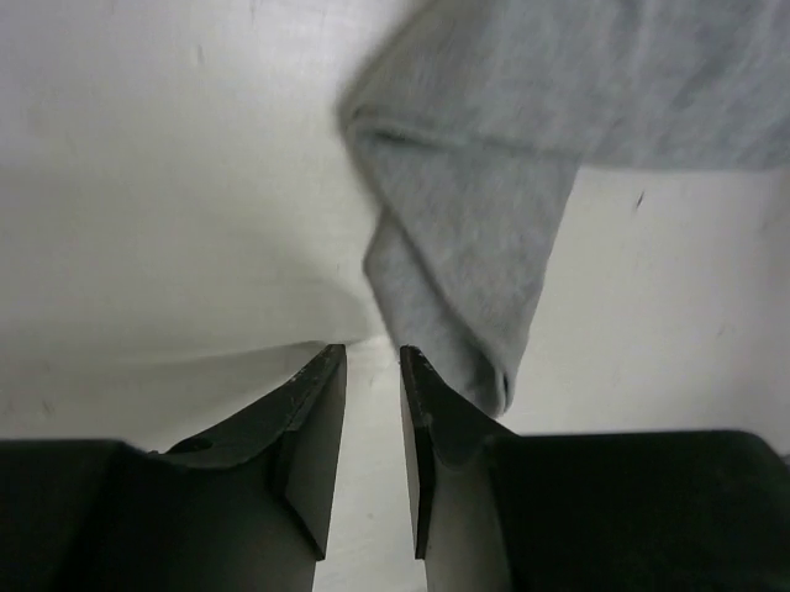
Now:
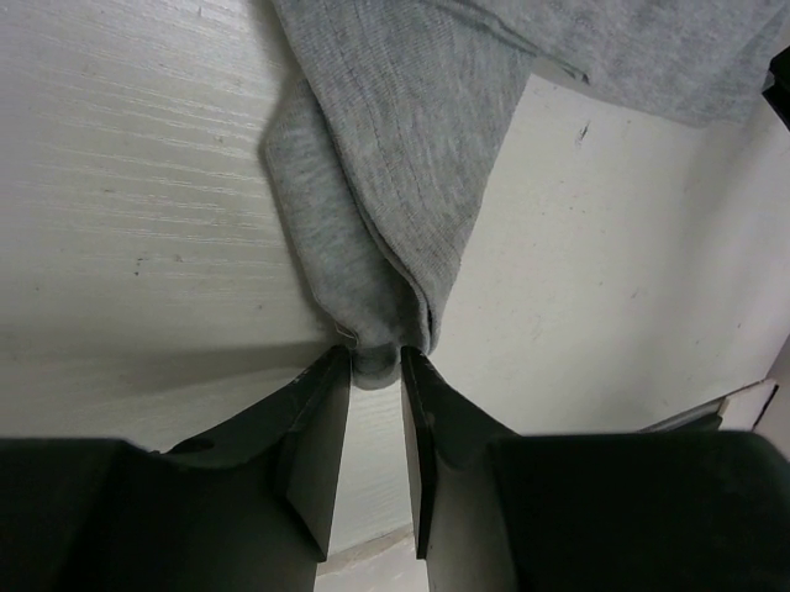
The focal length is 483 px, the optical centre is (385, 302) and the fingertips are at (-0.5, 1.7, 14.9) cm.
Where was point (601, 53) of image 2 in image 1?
[643, 141]
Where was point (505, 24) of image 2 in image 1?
[548, 146]
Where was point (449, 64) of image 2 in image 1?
[505, 184]
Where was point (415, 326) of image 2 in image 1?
[492, 388]
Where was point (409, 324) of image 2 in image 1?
[487, 386]
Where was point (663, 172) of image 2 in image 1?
[732, 217]
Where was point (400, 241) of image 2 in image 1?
[475, 321]
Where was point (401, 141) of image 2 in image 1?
[471, 246]
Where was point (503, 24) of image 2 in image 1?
[546, 146]
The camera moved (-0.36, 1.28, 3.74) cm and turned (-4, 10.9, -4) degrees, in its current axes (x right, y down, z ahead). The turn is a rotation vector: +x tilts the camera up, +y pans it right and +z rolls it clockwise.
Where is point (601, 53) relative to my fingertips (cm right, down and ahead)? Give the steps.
Match in image 1: (643, 141)
Lens distortion: small
Without the rotation = (643, 141) rotated by (4, -10.9, 4) degrees = (550, 132)
Shift in y = 132 − 53 = 79 px
Pixels from centre = 132 − 302 = -170 px
Depth = (focal length × move down − pixels from centre × move ahead) ÷ shift = (483 × 1.28 − (-170) × 3.74) ÷ 79 = (618.24 − (-635.8)) ÷ 79 = 1254.04 ÷ 79 = 15.9 cm
Right of the camera ≈ 7.2 cm
Down from the camera ≈ -8.4 cm
Offset = (right, down, depth) − fingertips = (7.2, -8.4, 15.9) − (-0.5, 1.7, 14.9) = (7.7, -10.1, 1.0) cm
Between the fingers? no
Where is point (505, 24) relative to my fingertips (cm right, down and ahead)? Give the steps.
Match in image 1: (548, 146)
Lens distortion: small
Without the rotation = (548, 146) rotated by (4, -10.9, 4) degrees = (465, 125)
Shift in y = 125 − 24 = 101 px
Pixels from centre = 125 − 302 = -177 px
Depth = (focal length × move down − pixels from centre × move ahead) ÷ shift = (483 × 1.28 − (-177) × 3.74) ÷ 101 = (618.24 − (-661.98)) ÷ 101 = 1280.22 ÷ 101 = 12.7 cm
Right of the camera = (x − centre x) × depth ÷ focal length = (505 − 385) × 12.7 ÷ 483 = 3.2 cm
Down from the camera = (y − centre y) × depth ÷ focal length = (24 − 302) × 12.7 ÷ 483 = -7.3 cm
Offset = (right, down, depth) − fingertips = (3.2, -7.3, 12.7) − (-0.5, 1.7, 14.9) = (3.7, -9.0, -2.2) cm
Between the fingers? no
